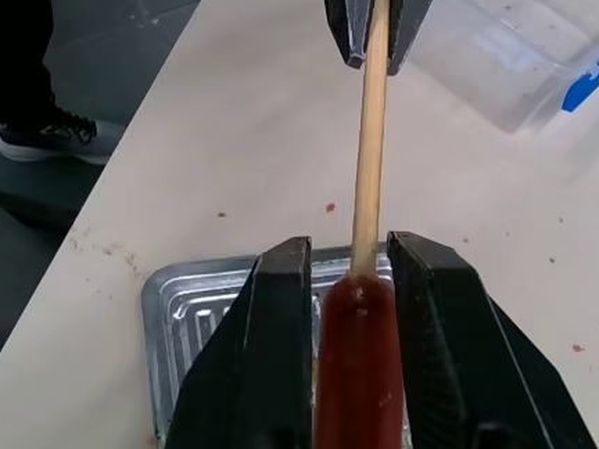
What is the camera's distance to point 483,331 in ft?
0.219

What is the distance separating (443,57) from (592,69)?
99 millimetres

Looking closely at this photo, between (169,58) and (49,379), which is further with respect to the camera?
(169,58)

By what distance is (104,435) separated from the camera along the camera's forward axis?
0.709 feet

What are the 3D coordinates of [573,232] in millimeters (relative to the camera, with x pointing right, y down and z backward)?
(169, 5, -329)

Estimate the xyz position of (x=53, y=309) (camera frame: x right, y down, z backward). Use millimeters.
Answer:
(-105, 36, -239)

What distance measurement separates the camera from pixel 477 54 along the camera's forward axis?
1.193 feet

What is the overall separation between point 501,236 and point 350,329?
239mm

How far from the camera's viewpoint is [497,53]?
35.2 cm

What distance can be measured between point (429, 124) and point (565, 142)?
106 millimetres

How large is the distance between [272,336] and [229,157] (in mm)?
247

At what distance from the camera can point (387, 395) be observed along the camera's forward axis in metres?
0.101

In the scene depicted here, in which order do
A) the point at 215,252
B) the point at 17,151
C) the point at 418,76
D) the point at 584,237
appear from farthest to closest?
the point at 17,151, the point at 418,76, the point at 584,237, the point at 215,252

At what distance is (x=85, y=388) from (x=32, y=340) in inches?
1.21

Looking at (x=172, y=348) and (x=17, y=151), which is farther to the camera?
(x=17, y=151)

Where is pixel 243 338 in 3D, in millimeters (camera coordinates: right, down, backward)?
(-7, 14, -70)

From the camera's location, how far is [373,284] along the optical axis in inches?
4.19

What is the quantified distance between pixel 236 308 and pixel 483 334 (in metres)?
0.033

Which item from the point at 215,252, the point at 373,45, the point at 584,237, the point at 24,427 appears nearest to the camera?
the point at 373,45

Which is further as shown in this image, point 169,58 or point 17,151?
point 17,151

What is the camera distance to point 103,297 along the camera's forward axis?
24.7 cm

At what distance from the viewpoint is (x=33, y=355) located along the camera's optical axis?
0.227 metres

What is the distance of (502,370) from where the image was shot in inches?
2.48
